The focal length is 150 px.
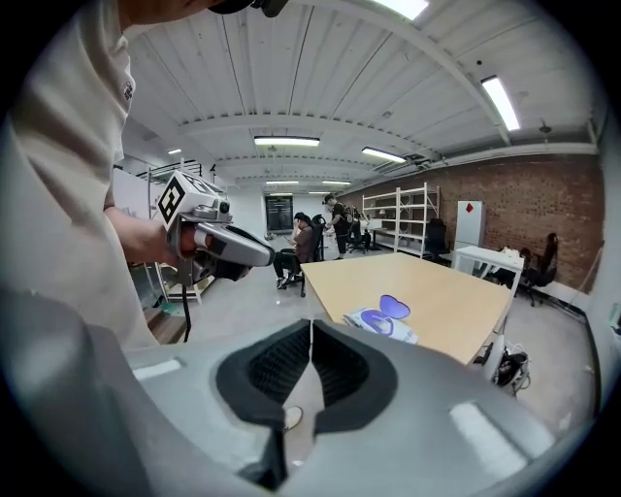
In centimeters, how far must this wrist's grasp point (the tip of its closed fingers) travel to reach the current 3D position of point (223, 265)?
17.4

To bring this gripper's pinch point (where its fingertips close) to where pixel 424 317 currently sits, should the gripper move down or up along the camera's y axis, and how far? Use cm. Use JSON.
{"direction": "down", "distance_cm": 21.4}

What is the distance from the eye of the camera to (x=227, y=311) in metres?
1.716

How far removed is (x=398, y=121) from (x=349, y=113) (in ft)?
3.195

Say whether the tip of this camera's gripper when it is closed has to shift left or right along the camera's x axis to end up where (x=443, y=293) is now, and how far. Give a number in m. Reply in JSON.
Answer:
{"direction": "right", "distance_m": 0.664}

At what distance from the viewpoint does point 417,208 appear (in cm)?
392.8

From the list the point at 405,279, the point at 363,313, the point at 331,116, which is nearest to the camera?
the point at 363,313

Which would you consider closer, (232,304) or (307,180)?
(232,304)

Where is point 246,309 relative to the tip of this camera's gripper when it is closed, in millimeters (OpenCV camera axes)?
(-861, 793, 1686)

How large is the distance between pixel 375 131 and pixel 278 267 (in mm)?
3274

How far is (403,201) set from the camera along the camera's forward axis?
441.8 centimetres

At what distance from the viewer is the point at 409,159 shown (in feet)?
11.175

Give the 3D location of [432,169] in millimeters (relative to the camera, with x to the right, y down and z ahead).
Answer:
(3520, -2251, 3219)

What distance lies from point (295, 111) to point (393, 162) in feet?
11.734

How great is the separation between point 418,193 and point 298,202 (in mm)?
4202

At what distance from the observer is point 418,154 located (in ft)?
10.306

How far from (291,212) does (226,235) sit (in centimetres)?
553.1

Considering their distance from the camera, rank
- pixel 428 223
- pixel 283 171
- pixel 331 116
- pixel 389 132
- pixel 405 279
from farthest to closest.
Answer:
pixel 283 171
pixel 428 223
pixel 389 132
pixel 331 116
pixel 405 279

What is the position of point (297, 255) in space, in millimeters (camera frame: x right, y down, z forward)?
(-197, 130, 2075)

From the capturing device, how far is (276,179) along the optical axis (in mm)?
5243

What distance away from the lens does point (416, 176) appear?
3803 millimetres

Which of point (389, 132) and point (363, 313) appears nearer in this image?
point (363, 313)

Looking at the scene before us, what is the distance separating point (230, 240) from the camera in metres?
0.165

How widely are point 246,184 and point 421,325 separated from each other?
610.6 centimetres

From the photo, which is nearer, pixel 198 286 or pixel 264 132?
pixel 198 286

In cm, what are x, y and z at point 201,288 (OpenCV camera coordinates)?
(-169.1, 64.9, 189.1)

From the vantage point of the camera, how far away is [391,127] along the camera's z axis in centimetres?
224.0
